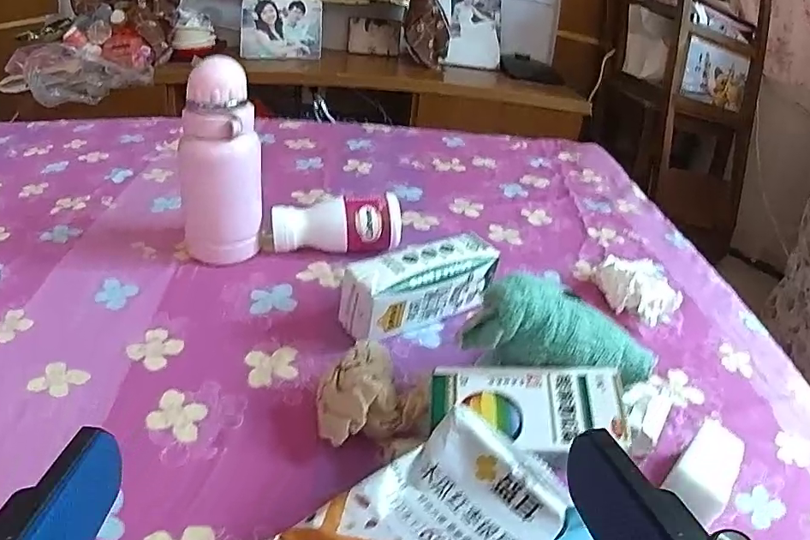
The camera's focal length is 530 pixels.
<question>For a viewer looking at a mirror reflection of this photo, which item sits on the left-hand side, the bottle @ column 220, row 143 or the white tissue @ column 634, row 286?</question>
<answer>The white tissue</answer>
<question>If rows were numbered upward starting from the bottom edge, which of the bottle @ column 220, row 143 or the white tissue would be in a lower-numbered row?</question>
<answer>The white tissue</answer>
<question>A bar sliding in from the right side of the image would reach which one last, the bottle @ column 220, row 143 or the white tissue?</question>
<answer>The bottle</answer>
